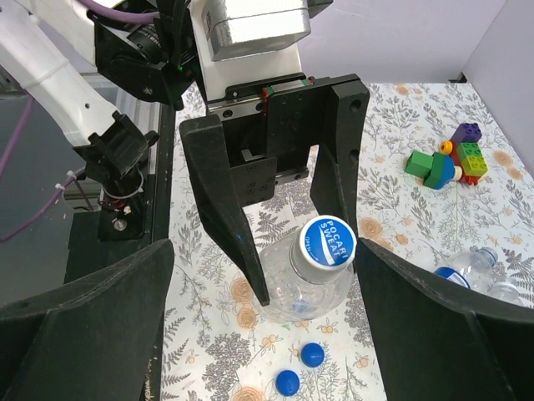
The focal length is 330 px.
**What is the vector from the point where the gripper's fingertips close together to the bottle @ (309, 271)? Camera axes: x forward, y left, z up. Unit: m.**
(0.016, -0.022, -0.015)

